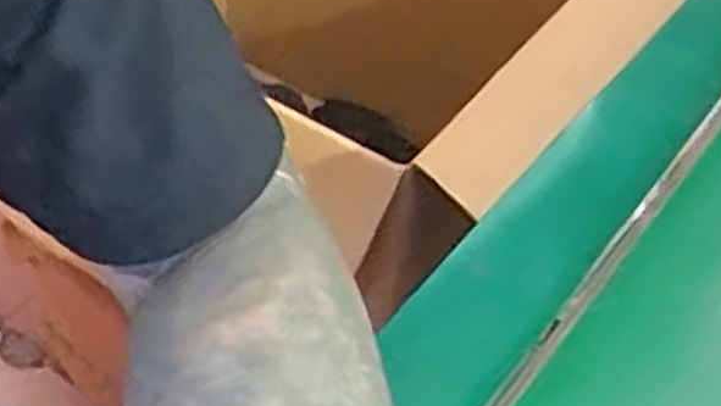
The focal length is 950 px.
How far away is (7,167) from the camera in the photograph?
0.278 m

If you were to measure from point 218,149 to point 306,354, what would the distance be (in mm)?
69

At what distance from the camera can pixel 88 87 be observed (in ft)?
0.857

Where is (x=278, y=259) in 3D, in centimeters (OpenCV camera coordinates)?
(-2.6, 1.8, 29.8)

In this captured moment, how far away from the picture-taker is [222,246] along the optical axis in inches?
11.75

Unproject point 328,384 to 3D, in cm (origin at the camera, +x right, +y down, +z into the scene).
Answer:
(-0.9, 5.3, 27.3)

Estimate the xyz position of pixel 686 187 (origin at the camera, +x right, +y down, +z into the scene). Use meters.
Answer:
(0.161, -0.007, 0.484)

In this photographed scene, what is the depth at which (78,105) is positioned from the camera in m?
0.260

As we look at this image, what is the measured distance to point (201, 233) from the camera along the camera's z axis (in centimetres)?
29.7

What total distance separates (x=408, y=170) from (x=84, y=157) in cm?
34.7

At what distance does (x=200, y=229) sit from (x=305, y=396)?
6.6 centimetres

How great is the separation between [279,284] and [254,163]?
4.1cm

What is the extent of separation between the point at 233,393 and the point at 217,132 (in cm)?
8.1

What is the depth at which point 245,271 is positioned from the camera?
0.293 m

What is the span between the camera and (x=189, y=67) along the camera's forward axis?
10.83 inches

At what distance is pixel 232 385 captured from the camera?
10.44 inches

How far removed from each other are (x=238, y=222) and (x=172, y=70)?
0.179 feet

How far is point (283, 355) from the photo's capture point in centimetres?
27.3
